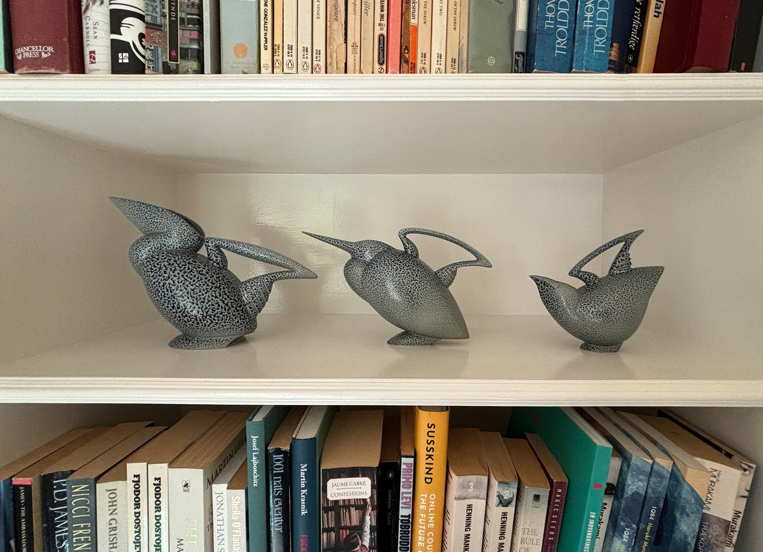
Q1. So which is larger, the grey-green glazed bird near x=407, y=286 or else the bird sculpture base near x=202, y=342?
(a) the grey-green glazed bird
(b) the bird sculpture base
A1. (a) the grey-green glazed bird

Q2. What depth does the camera see the ceramic bird figurine near x=199, y=277 at?
(a) 49.8 centimetres
(b) 19.9 centimetres
(c) 31.5 centimetres
(d) 12.6 centimetres
A2. (a) 49.8 centimetres

Q3. Distance, the grey-green glazed bird near x=407, y=286 to the ceramic bird figurine near x=199, y=277?
(a) 6.4 centimetres
(b) 11.5 centimetres
(c) 20.8 centimetres
A3. (c) 20.8 centimetres

